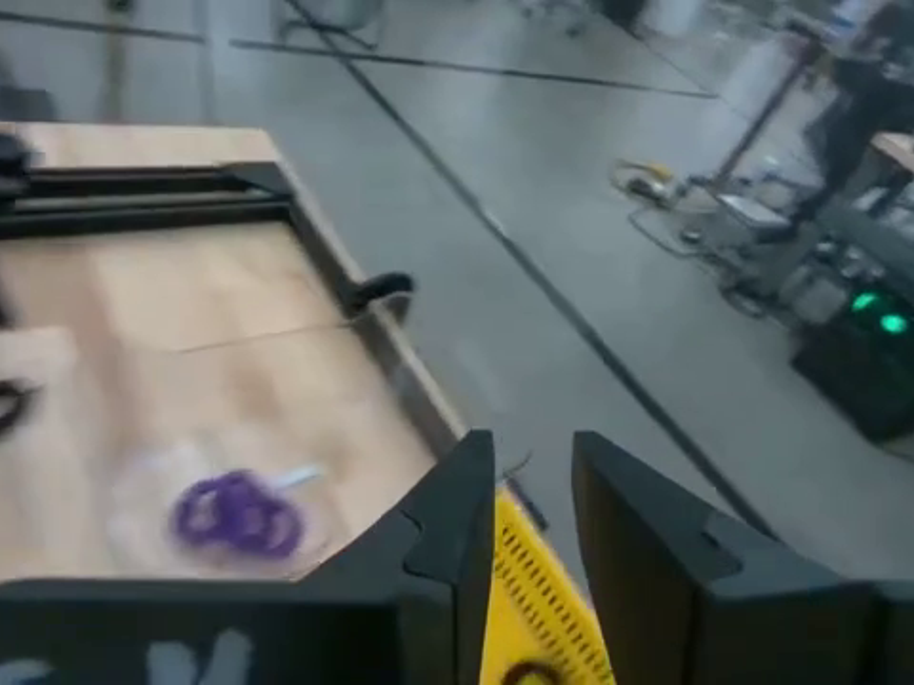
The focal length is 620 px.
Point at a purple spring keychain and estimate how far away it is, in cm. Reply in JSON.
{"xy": [233, 514], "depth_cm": 39.8}
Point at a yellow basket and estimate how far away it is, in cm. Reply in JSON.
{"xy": [541, 628], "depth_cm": 42.4}
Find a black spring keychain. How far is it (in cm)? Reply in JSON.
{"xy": [4, 396], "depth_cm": 41.1}
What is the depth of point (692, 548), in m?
0.065
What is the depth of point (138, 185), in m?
0.588
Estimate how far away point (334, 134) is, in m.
2.555
